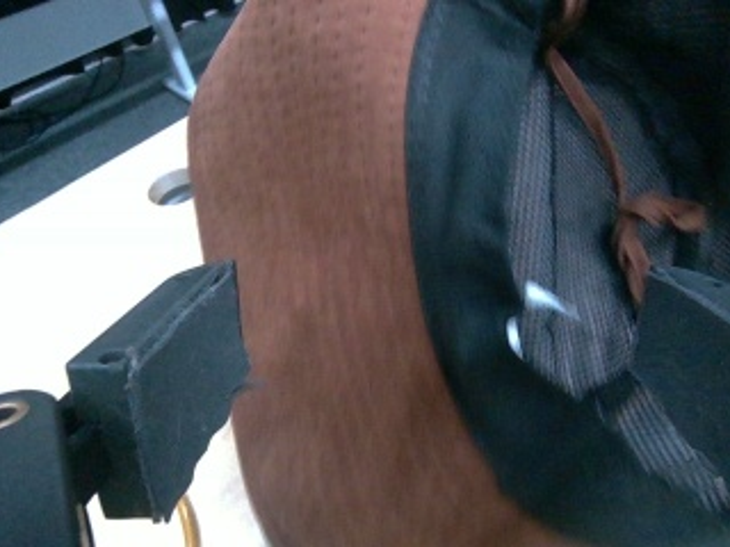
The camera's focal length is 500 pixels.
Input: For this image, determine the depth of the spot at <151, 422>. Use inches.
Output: 2.8in.
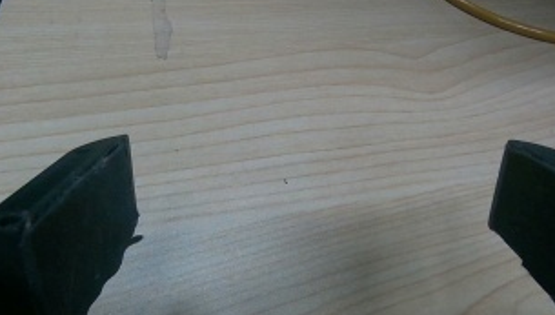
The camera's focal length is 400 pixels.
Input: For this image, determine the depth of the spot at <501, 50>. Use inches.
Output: 8.3in.
